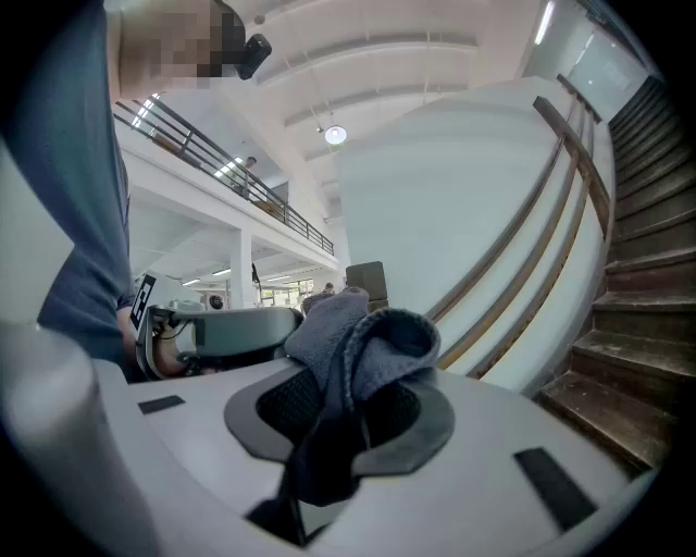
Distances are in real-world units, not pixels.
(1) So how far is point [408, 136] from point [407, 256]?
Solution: 77.7 centimeters
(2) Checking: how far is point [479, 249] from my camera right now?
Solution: Roughly 68.3 centimeters from the viewpoint.
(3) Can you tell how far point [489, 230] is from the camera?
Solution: It's about 67.4 centimeters away.
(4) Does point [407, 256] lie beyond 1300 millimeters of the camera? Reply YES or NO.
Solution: NO
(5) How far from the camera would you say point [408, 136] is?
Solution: That's 80.5 centimeters.
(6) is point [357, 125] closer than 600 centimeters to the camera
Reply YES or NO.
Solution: YES
